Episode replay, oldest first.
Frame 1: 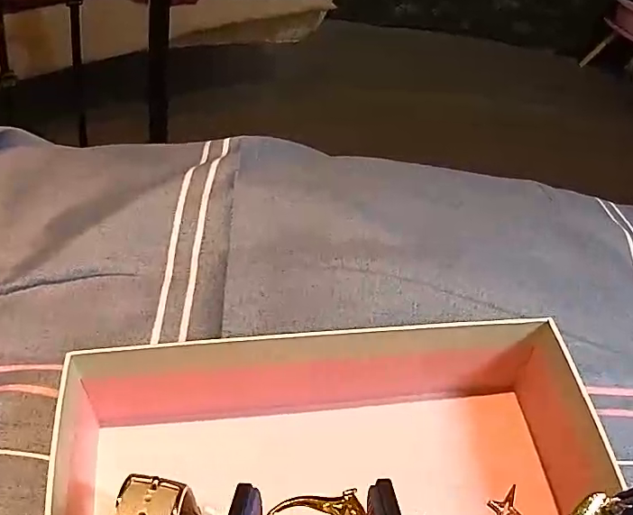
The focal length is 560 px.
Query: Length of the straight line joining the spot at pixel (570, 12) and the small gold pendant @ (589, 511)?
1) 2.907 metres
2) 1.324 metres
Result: 1
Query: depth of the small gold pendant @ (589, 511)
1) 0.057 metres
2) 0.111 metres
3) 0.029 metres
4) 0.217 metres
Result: 2
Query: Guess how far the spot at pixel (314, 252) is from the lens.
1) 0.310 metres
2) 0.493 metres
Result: 1
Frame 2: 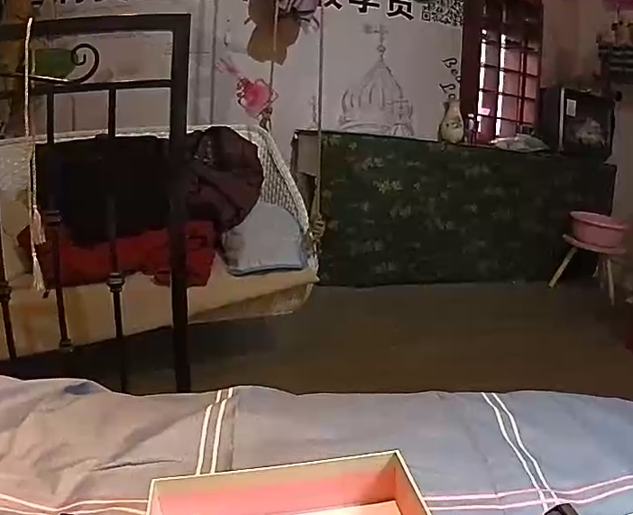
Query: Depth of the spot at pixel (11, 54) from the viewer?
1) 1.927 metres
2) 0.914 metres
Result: 1
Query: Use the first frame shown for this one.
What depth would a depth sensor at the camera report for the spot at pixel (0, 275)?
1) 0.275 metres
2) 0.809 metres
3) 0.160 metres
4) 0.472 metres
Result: 1
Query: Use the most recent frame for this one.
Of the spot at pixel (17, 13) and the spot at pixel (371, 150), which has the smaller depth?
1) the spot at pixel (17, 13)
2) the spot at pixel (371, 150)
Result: 1
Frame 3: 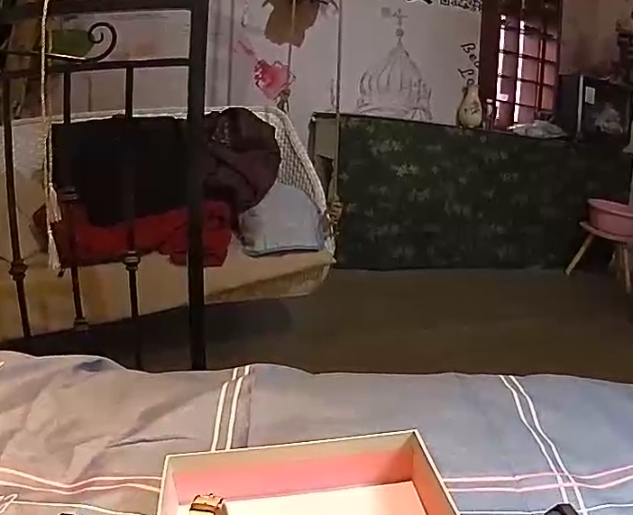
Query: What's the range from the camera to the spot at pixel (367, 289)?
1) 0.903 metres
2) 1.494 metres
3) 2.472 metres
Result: 3
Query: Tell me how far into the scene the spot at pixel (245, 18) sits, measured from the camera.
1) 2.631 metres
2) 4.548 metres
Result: 1
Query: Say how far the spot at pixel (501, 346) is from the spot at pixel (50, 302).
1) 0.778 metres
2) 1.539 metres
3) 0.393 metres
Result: 2
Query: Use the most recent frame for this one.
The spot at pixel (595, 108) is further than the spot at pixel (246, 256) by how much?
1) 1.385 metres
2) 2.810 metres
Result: 1
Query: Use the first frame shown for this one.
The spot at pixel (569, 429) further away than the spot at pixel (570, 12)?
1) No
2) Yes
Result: 1
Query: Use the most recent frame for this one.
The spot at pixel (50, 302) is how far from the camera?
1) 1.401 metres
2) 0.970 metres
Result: 1
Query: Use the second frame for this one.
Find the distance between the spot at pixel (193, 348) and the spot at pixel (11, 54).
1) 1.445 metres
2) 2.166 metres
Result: 1
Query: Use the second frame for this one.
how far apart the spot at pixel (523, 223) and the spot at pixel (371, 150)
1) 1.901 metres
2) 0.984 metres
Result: 2
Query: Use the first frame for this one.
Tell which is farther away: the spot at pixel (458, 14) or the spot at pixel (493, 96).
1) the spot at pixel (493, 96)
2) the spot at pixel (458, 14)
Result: 2
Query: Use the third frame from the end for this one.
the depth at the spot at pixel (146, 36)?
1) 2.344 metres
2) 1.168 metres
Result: 2
